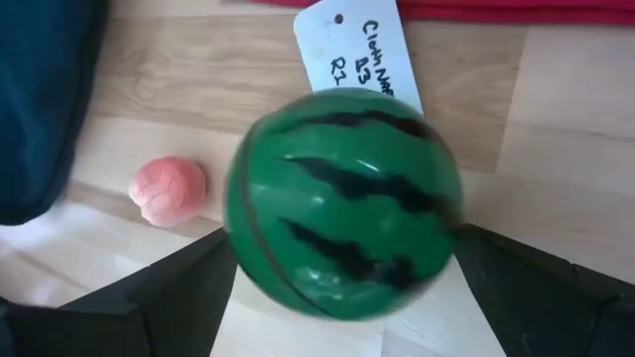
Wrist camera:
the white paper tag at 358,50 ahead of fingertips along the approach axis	0.9 centimeters
